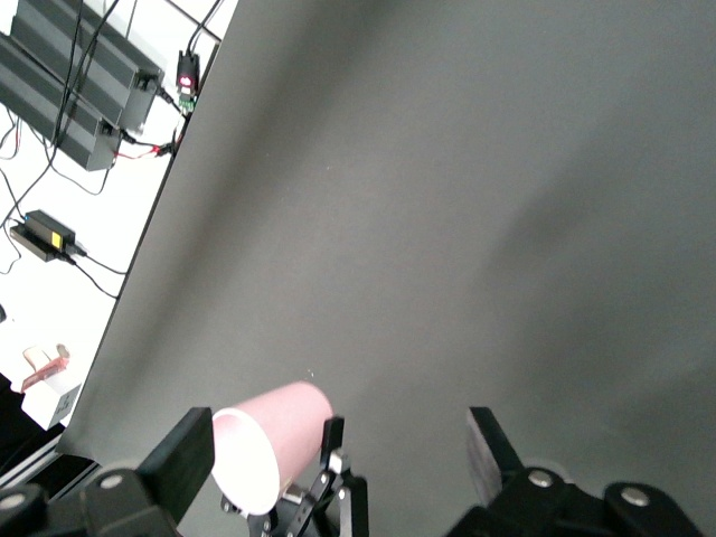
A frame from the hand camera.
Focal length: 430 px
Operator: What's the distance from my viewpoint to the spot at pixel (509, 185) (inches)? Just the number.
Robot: 23
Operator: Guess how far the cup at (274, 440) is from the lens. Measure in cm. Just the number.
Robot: 30
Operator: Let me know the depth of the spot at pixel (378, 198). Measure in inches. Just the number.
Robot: 26
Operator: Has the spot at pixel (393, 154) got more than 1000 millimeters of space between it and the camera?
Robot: no
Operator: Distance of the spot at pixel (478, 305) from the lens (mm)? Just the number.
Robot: 671
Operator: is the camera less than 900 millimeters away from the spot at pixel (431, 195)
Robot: yes
